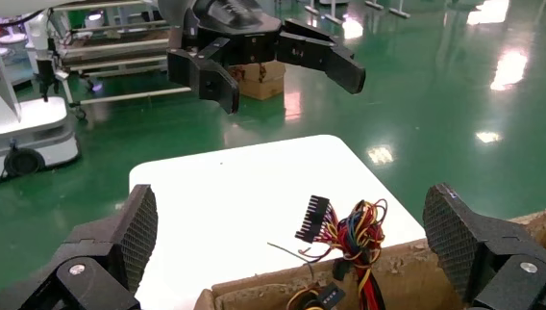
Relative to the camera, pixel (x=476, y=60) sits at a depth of 3.76 m.
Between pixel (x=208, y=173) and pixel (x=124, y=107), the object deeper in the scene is pixel (x=124, y=107).
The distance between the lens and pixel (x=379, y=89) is 3.30 m.
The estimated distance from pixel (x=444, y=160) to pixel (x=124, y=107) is 2.23 m.
